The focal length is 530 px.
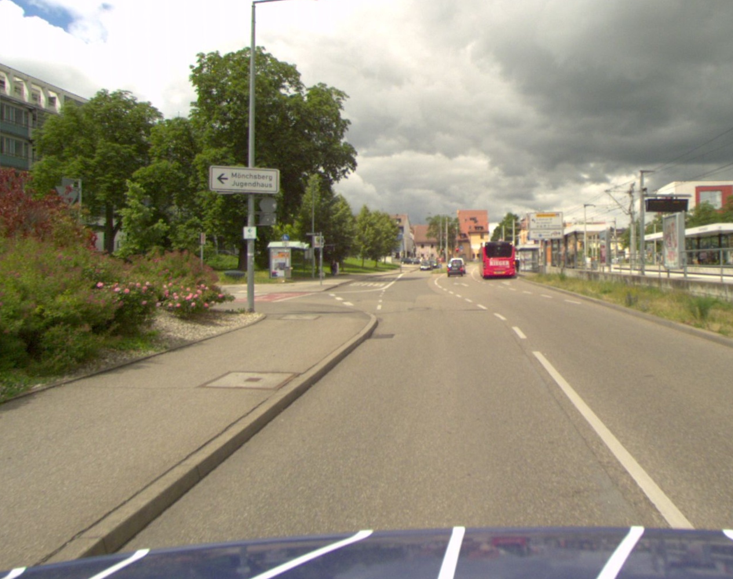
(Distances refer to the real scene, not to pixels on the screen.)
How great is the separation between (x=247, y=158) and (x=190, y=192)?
5.69 meters

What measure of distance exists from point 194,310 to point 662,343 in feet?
29.9

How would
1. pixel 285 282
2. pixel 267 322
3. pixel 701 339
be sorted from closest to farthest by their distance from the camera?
pixel 701 339, pixel 267 322, pixel 285 282

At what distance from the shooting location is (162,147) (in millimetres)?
44164

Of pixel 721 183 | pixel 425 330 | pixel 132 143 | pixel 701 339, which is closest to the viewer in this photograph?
pixel 701 339

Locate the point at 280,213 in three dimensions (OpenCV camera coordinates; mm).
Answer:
(-6013, -5816, 41466)

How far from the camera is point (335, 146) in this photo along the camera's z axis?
42702 mm

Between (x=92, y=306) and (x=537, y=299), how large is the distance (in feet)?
52.7

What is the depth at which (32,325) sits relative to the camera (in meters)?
7.20

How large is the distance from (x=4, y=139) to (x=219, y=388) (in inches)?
2273

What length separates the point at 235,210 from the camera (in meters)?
41.4

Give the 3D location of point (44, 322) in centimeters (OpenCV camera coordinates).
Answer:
(-378, 37, 725)

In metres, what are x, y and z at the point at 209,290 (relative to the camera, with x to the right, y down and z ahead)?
(-3.24, 0.00, 12.31)

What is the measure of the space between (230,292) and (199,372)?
2031 centimetres

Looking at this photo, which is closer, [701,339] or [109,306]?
[109,306]

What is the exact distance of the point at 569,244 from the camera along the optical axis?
3568 centimetres

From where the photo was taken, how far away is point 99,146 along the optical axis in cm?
4453

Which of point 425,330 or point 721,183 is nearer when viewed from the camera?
point 425,330

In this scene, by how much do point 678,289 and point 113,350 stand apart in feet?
50.2

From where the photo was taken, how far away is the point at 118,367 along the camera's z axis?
8.27 meters

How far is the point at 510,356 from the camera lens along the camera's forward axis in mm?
8854

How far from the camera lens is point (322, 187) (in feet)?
152

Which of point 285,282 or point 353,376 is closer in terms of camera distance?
point 353,376
